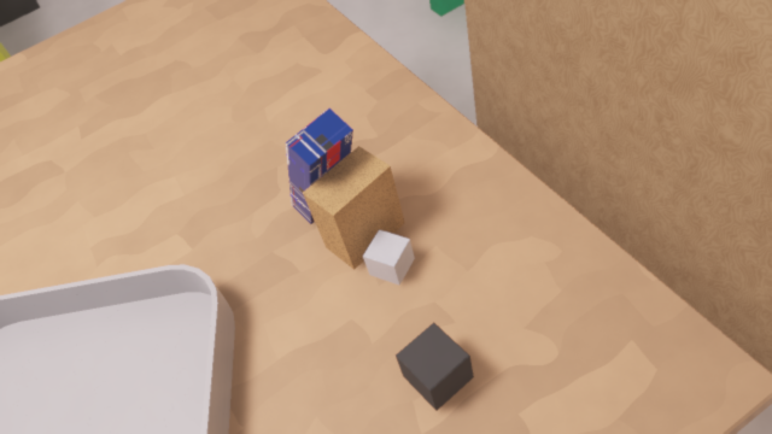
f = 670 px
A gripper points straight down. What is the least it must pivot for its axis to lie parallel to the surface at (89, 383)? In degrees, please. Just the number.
90

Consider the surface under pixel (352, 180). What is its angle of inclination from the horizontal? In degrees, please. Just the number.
0

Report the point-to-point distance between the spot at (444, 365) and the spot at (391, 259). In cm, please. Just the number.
10.6

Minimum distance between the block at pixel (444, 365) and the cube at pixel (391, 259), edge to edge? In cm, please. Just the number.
6.4

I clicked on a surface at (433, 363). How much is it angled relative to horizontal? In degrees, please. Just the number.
0

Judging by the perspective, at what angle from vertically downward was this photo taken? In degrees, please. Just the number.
39

